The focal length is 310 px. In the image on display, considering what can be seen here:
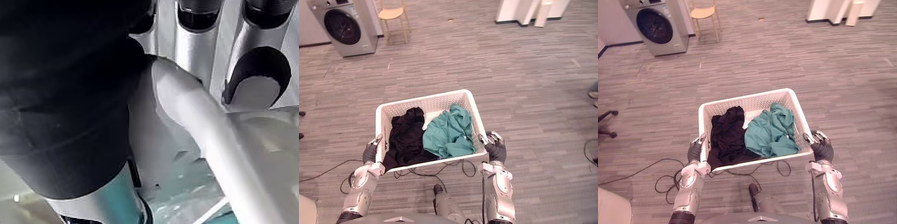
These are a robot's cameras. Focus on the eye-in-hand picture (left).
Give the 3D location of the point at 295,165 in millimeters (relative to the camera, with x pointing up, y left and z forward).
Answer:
(-13, -36, 76)

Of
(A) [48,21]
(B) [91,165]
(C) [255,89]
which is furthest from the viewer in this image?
(C) [255,89]

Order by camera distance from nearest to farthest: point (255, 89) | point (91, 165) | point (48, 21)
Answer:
point (48, 21), point (91, 165), point (255, 89)

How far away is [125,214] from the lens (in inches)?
3.65

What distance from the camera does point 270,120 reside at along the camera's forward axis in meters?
0.084

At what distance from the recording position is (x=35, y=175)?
0.073m

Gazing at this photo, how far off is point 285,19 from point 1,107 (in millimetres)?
100

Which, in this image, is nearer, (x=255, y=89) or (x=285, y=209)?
(x=285, y=209)

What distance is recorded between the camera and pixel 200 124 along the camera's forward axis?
0.243ft

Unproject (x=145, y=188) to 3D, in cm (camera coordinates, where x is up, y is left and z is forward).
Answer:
(-2.5, 0.1, 10.0)

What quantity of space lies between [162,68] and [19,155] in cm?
4.1

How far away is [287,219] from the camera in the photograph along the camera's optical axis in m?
0.063

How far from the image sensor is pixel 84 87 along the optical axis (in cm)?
6.3

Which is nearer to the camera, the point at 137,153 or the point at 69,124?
the point at 69,124

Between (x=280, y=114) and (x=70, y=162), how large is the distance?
59mm

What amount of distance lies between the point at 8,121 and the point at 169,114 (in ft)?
0.127

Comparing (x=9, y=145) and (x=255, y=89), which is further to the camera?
(x=255, y=89)

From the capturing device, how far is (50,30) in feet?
0.176

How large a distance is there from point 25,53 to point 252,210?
0.054 meters

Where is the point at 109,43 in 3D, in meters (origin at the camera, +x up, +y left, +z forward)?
(0.013, 0.008, 0.062)

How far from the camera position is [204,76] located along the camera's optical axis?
0.149m

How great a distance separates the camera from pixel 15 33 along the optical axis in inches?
2.04

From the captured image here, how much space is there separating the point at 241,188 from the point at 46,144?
0.144ft
